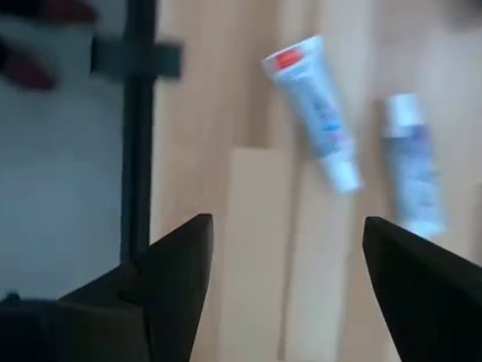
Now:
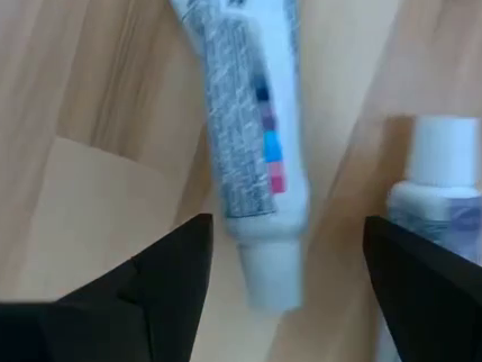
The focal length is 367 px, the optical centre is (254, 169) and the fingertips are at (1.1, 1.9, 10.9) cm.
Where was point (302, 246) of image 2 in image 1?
[355, 161]
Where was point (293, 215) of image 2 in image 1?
[348, 149]
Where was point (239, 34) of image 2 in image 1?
[306, 87]
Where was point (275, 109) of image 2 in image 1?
[326, 111]
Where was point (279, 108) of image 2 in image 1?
[328, 110]
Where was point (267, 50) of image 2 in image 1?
[318, 90]
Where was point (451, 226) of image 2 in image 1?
[410, 137]
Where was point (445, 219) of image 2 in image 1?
[407, 135]
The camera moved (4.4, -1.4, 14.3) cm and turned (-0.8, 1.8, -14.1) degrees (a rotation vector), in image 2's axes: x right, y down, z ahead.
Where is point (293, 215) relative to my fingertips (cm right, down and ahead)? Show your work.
Same point in image 1: (348, 149)
Lens distortion: small
With the camera's turn undone = (348, 149) rotated by (0.8, -1.8, 14.1) degrees = (339, 166)
Parallax in y = 166 - 215 = -49 px
Pixels from centre = 166 - 169 = -3 px
Depth = (focal length * move down - pixels from centre * move ahead) / parallax = (367 * (-1.4) - (-3) * 14.3) / (-49) = (-513.8 - (-42.9)) / (-49) = -470.9 / (-49) = 9.6 cm
Right of the camera = (x - centre x) * depth / focal length = (293 - 254) * 9.6 / 367 = 1.0 cm
Down from the camera = (y - centre y) * depth / focal length = (215 - 169) * 9.6 / 367 = 1.2 cm
From the fingertips = (right, down, depth) - fingertips = (1.0, 1.2, 9.6) - (1.1, 1.9, 10.9) = (-0.1, -0.7, -1.3) cm
Would the fingertips close on that exact spot? maybe
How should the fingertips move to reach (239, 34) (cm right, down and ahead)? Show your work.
Same point in image 1: (306, 87)
Lens distortion: small
With the camera's turn undone = (306, 87) rotated by (0.8, -1.8, 14.1) degrees = (314, 96)
Parallax in x = 314 - 239 = 75 px
Pixels from centre = 314 - 254 = 60 px
Depth = (focal length * move right - pixels from centre * move ahead) / parallax = (367 * 4.4 - 60 * 14.3) / 75 = (1614.8 - 858) / 75 = 756.8 / 75 = 10.1 cm
Right of the camera = (x - centre x) * depth / focal length = (239 - 254) * 10.1 / 367 = -0.4 cm
Down from the camera = (y - centre y) * depth / focal length = (34 - 169) * 10.1 / 367 = -3.7 cm
From the fingertips = (right, down, depth) - fingertips = (-0.4, -3.7, 10.1) - (1.1, 1.9, 10.9) = (-1.5, -5.6, -0.8) cm
Would the fingertips close on that exact spot? no
